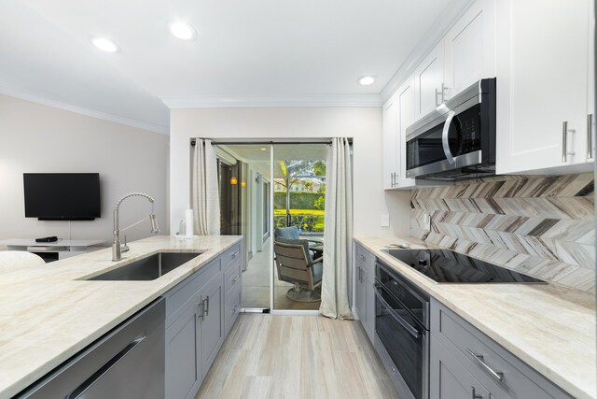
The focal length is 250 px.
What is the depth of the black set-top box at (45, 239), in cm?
364.5
